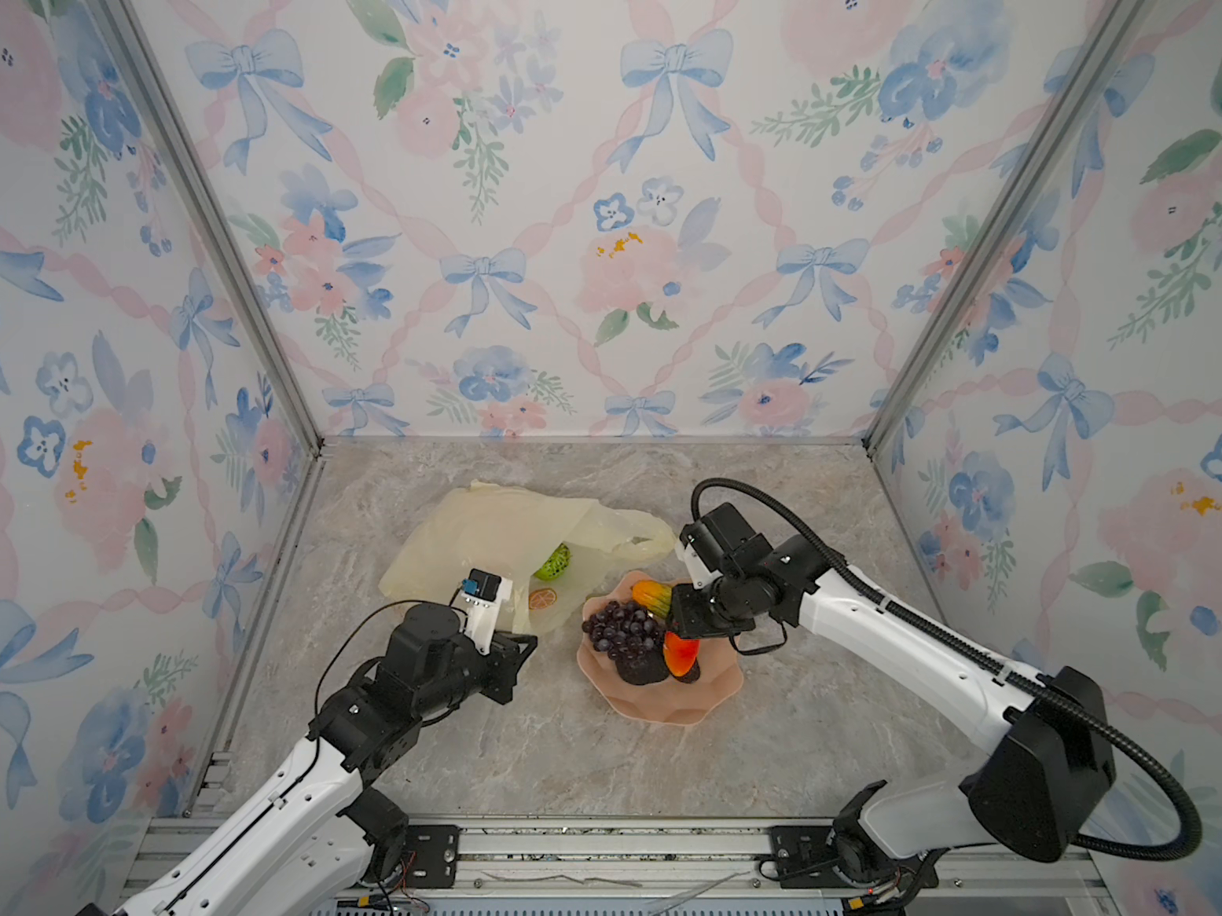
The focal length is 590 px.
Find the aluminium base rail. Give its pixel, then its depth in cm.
(726, 879), 74.4 cm
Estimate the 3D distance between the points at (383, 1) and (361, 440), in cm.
75.5
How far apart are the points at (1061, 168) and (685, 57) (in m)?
0.56
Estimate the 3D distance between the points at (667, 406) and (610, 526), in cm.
38.8
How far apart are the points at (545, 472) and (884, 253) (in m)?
0.70
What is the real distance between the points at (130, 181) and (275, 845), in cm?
81.3
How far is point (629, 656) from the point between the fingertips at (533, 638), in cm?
17.5
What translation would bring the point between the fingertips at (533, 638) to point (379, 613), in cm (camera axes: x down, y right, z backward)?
-5.6, -16.4, 12.5
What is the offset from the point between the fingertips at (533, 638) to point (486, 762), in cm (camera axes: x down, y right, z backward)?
19.3, -7.0, -7.0
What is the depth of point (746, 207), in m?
0.92
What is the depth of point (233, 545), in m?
0.99
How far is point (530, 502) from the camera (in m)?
0.91
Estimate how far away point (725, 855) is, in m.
0.77
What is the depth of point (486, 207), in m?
0.92
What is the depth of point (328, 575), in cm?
103.4
